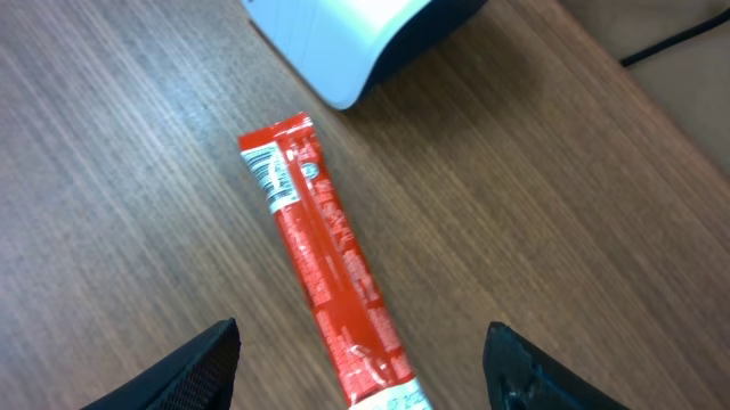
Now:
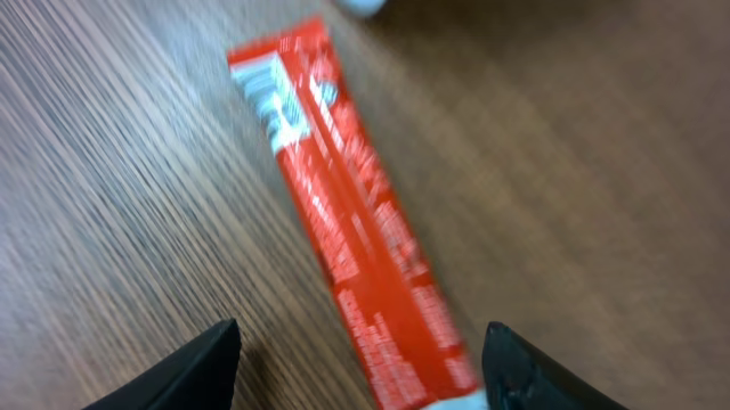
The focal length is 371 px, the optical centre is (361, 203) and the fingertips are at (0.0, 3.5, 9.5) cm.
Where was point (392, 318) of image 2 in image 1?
[354, 330]
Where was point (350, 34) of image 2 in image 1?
[329, 121]
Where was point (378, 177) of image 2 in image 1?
[346, 231]
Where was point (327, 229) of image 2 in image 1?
[310, 268]
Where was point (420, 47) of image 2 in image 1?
[378, 133]
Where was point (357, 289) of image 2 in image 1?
[330, 310]
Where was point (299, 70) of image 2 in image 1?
[291, 153]
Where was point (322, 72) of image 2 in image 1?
[307, 155]
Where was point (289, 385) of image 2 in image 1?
[282, 379]
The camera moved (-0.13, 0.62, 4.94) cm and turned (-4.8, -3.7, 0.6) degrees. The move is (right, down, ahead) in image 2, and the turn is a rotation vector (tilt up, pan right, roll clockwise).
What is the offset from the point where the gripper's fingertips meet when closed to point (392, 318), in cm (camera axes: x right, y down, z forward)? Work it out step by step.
Match in image 1: (354, 330)
Lens distortion: small
Without the rotation = (354, 330) rotated by (4.8, 3.7, -0.6) degrees = (379, 296)
Disparity in y = 296 - 318 = -22 px
Pixels from centre = 296 - 203 = 93 px
Depth = (focal length × move down - pixels from centre × move ahead) / disparity = (371 × 0.62 - 93 × 4.94) / (-22) = (230.02 - 459.42) / (-22) = -229.4 / (-22) = 10.4 cm
Right of the camera = (x - centre x) × depth / focal length = (392 - 361) × 10.4 / 371 = 0.9 cm
Down from the camera = (y - centre y) × depth / focal length = (318 - 203) × 10.4 / 371 = 3.2 cm
Offset = (right, down, depth) - fingertips = (0.9, 3.2, 10.4) - (0.0, 3.5, 9.5) = (0.9, -0.3, 0.9) cm
Between the fingers? maybe
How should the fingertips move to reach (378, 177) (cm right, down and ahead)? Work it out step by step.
Match in image 1: (346, 231)
Lens distortion: small
Without the rotation = (346, 231) rotated by (4.8, 3.7, -0.6) degrees = (370, 200)
Disparity in y = 200 - 177 = 23 px
Pixels from centre = 200 - 203 = -3 px
Depth = (focal length × move down - pixels from centre × move ahead) / disparity = (371 × 0.62 - (-3) × 4.94) / 23 = (230.02 - (-14.82)) / 23 = 244.84 / 23 = 10.6 cm
Right of the camera = (x - centre x) × depth / focal length = (378 - 361) × 10.6 / 371 = 0.5 cm
Down from the camera = (y - centre y) × depth / focal length = (177 - 203) × 10.6 / 371 = -0.7 cm
Offset = (right, down, depth) - fingertips = (0.5, -0.7, 10.6) - (0.0, 3.5, 9.5) = (0.5, -4.2, 1.1) cm
Between the fingers? no
